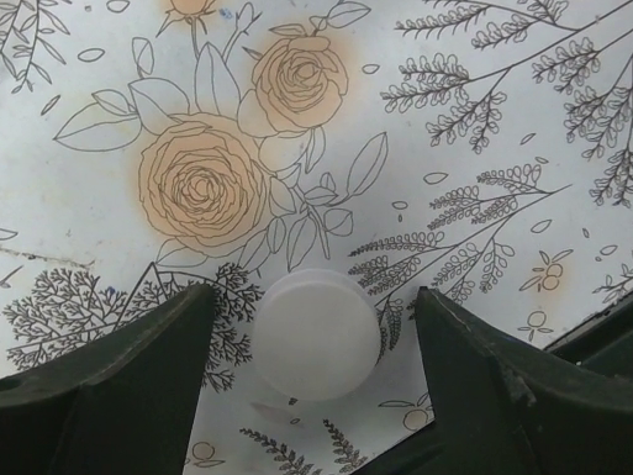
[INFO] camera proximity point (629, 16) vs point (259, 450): point (629, 16)
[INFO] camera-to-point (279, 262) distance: 14.9 centimeters
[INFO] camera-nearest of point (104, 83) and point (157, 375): point (157, 375)
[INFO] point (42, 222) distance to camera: 14.6 centimeters
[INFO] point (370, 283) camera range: 15.1 centimeters
